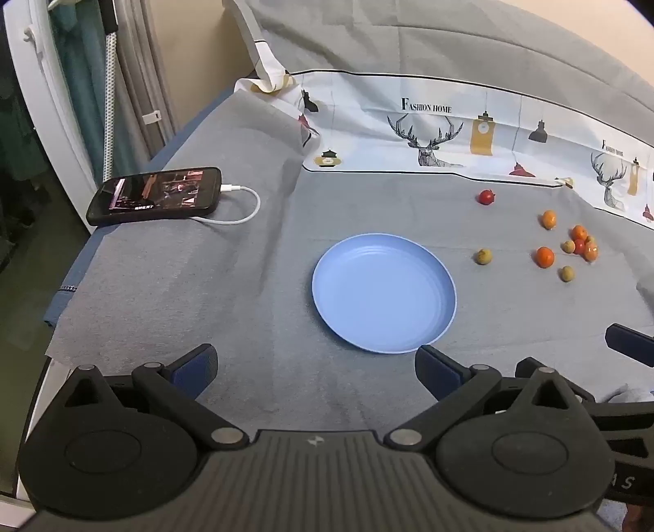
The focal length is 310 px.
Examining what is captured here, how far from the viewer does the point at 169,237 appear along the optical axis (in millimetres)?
277

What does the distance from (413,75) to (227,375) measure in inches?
26.75

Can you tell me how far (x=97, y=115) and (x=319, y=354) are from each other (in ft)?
2.801

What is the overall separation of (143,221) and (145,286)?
84 millimetres

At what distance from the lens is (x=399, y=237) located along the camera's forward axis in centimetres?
45.0

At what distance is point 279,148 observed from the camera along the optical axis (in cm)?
45.9

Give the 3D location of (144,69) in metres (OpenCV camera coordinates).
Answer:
(-0.519, -0.608, 0.645)

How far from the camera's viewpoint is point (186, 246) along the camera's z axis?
0.915 feet

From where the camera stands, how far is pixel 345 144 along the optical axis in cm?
66.6

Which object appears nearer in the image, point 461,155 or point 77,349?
point 77,349

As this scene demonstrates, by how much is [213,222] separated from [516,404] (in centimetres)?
29.6

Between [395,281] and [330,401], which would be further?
[395,281]

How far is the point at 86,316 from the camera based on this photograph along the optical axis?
8.15 inches

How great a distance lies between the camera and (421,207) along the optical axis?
539mm

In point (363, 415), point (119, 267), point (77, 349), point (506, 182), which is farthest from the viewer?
point (506, 182)

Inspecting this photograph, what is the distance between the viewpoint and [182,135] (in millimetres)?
407

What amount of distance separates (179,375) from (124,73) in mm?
817

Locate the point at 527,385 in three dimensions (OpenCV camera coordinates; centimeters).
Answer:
(6.5, 3.5, 7.4)

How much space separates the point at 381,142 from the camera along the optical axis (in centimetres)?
66.5

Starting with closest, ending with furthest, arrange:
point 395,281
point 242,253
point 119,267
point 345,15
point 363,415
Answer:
point 119,267 → point 363,415 → point 242,253 → point 395,281 → point 345,15

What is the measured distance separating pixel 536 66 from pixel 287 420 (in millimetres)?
874

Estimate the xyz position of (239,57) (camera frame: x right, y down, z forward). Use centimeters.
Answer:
(-23.6, -64.3, 71.8)

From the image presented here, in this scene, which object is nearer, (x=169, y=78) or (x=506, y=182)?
(x=506, y=182)
